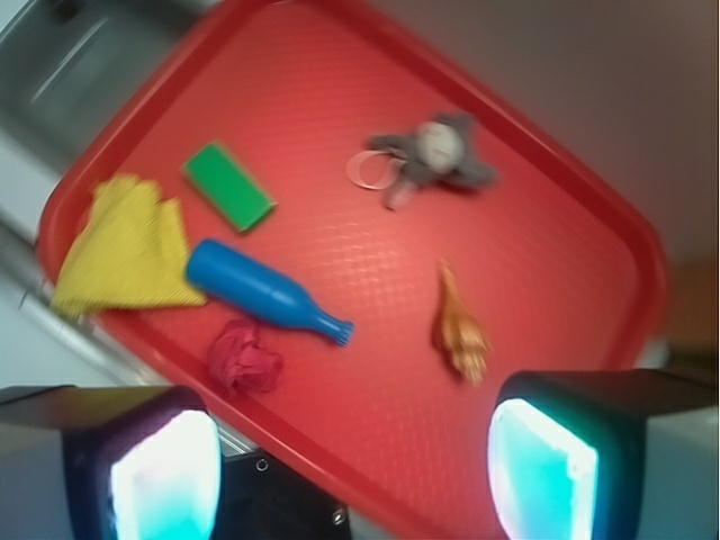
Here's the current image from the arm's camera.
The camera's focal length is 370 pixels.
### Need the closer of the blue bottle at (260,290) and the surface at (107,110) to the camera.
The blue bottle at (260,290)

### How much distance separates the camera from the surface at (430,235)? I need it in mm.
Around 302 mm

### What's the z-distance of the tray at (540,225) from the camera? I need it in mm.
Around 317 mm

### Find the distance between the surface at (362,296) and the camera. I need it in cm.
Around 28.9 cm

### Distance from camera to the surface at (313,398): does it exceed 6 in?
Yes

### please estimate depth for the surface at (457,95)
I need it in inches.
Around 12.3 in

